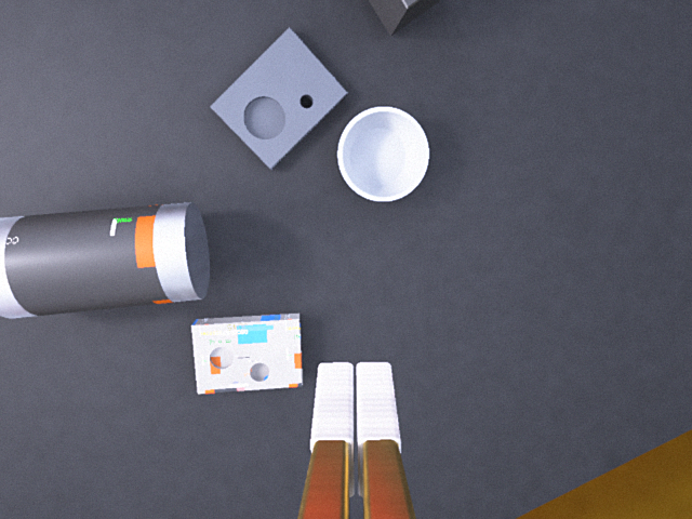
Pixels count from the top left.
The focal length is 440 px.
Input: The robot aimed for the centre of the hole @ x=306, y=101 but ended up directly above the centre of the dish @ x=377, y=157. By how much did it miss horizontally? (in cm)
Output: 5.4
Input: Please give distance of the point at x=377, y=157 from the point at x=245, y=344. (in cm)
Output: 14.3
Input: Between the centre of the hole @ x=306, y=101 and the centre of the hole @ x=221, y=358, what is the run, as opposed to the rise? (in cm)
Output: 16.5
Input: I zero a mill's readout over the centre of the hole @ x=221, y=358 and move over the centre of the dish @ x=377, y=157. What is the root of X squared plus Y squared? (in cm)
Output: 15.9
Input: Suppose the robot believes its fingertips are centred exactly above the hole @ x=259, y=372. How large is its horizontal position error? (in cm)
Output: 7.2
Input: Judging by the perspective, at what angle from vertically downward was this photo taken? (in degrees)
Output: 11
